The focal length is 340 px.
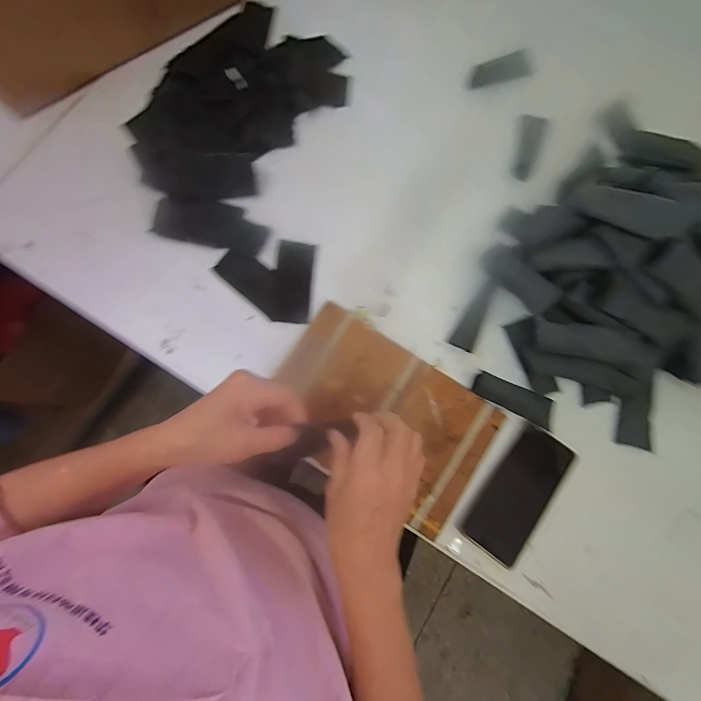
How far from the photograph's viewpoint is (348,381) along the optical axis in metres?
0.432

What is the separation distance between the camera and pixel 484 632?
42.38 inches

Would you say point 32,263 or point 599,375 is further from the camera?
point 32,263

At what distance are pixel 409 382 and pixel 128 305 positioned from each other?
401mm

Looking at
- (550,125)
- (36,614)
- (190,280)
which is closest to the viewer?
(36,614)

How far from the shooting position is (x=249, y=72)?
0.505 m

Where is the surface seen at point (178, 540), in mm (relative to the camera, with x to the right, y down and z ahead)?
(-141, 156, 279)

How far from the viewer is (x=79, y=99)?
0.537 metres

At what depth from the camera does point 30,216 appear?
489 mm

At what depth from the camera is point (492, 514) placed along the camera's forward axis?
20.09 inches

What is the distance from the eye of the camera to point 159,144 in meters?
0.465

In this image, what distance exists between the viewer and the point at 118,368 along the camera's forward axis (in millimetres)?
1028

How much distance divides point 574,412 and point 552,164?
0.364 meters

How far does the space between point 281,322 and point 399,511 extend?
11.17 inches

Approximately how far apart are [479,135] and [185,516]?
62.9cm

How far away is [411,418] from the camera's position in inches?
16.63

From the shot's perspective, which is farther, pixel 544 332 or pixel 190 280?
pixel 190 280

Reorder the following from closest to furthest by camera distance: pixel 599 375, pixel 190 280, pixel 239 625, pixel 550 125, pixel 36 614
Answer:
pixel 36 614 < pixel 239 625 < pixel 599 375 < pixel 190 280 < pixel 550 125

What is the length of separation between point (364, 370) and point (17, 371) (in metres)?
0.920

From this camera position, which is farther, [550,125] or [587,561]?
[550,125]

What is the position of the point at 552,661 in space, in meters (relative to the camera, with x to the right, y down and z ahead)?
(0.619, 0.952, 1.042)

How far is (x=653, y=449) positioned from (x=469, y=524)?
0.845 ft

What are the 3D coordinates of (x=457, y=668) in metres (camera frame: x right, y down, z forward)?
(0.331, 0.987, 1.058)
